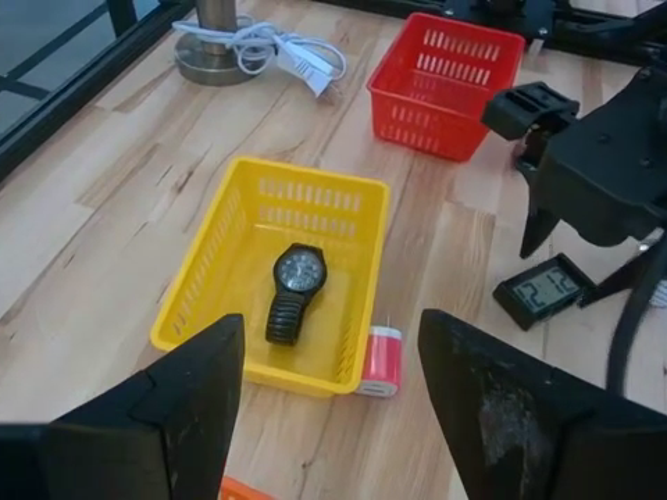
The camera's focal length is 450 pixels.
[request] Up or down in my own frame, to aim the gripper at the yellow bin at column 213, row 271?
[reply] down
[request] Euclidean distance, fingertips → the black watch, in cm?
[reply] 18.9 cm
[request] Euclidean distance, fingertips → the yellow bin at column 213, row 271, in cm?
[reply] 19.9 cm
